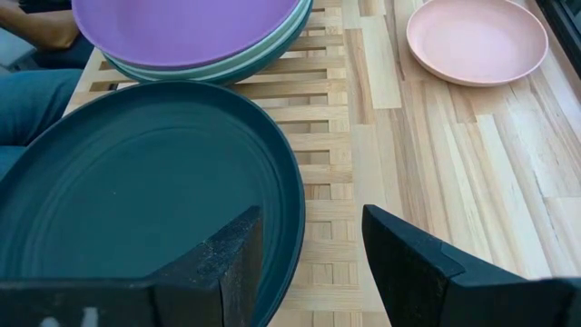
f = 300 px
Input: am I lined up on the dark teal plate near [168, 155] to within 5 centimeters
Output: No
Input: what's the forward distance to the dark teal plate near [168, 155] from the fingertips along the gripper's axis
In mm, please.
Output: 103 millimeters
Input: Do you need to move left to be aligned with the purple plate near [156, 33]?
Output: Yes
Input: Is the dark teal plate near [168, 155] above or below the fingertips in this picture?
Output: Above
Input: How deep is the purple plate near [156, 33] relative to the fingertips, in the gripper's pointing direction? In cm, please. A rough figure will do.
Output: 17 centimeters
